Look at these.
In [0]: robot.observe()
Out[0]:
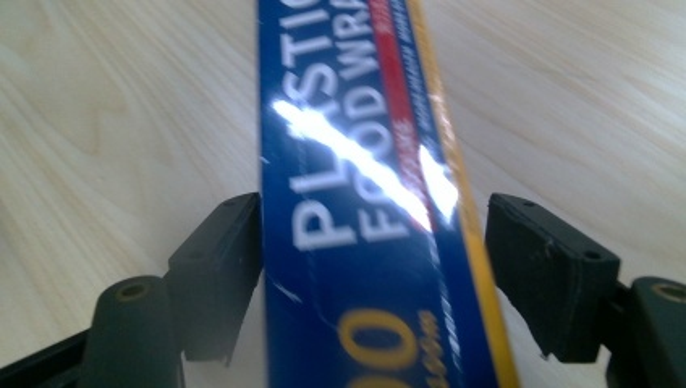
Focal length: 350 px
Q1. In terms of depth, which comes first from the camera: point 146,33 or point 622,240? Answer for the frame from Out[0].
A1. Point 622,240.

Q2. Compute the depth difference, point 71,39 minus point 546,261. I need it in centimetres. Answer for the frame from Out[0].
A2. 10.9 centimetres.

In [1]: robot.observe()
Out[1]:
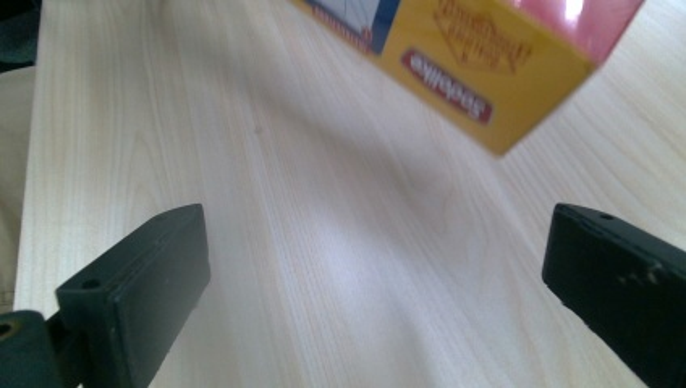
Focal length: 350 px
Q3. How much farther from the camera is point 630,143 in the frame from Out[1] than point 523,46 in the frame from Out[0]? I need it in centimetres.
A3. 7.5 centimetres.

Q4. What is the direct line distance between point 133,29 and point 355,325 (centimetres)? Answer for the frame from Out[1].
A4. 29.5 centimetres.

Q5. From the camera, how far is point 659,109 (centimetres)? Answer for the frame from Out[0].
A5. 14.0 centimetres.

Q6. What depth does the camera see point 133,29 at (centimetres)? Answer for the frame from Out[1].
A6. 29.2 centimetres.

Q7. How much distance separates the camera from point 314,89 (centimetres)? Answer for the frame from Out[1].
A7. 25.7 centimetres.

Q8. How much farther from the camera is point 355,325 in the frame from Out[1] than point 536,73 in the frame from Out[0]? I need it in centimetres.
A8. 3.0 centimetres.

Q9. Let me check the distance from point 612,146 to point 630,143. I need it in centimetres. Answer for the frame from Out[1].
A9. 1.3 centimetres.

